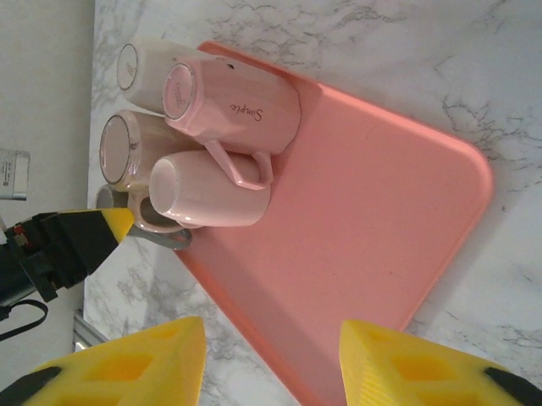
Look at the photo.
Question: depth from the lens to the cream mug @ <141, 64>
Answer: 0.319 m

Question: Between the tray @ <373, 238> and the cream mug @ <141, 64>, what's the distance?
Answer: 0.269 m

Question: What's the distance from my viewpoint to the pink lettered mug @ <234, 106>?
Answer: 0.271 m

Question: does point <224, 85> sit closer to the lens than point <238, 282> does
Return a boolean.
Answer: true

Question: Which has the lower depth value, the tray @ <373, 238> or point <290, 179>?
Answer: the tray @ <373, 238>

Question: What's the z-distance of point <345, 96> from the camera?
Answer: 0.287 m

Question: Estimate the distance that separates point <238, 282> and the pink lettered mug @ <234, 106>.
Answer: 0.204 m

